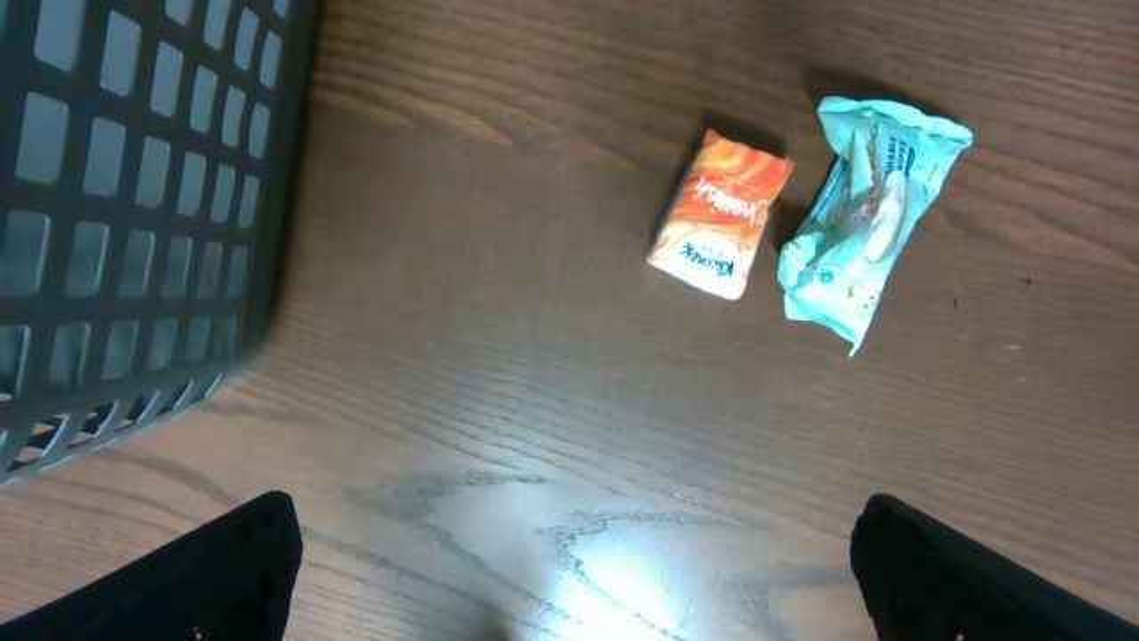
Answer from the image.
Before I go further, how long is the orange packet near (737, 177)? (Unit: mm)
I'd put the orange packet near (737, 177) at 73 mm.
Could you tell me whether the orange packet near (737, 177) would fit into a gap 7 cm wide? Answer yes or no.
Yes.
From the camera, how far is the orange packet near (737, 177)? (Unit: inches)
It's about 11.2 in away.
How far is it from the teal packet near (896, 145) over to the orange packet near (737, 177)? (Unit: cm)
Around 7.3 cm.
